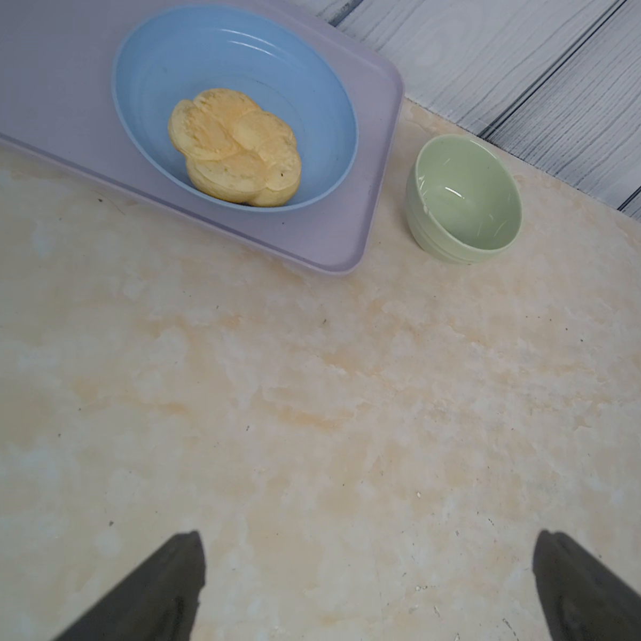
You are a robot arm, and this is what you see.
(1) If each half of the frame held a separate inventory, which half's inventory, right or left, would be missing the blue bowl at (194, 49)?
Solution: right
(2) Would shifting the gripper slightly rightward, as seen by the camera, bring it nearer to the yellow pastry?
Solution: no
(3) Should the operator aim the camera further right or left to frame the small green bowl at (461, 188) in the middle?
Solution: right
